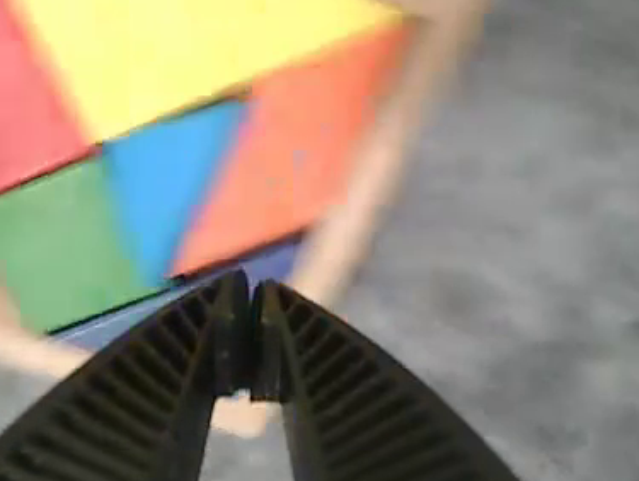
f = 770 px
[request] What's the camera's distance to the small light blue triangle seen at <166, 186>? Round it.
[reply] ~18 centimeters
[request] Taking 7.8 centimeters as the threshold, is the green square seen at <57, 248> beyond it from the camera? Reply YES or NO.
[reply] YES
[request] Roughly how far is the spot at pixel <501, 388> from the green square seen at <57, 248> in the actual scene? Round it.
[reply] ~12 centimeters
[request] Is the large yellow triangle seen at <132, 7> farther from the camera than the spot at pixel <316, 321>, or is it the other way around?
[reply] the large yellow triangle seen at <132, 7>
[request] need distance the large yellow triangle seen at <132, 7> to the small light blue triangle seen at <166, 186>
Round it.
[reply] ~4 centimeters
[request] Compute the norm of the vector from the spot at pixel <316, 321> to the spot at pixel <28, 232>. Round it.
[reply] ~10 centimeters
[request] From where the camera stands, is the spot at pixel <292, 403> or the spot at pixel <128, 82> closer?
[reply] the spot at pixel <292, 403>
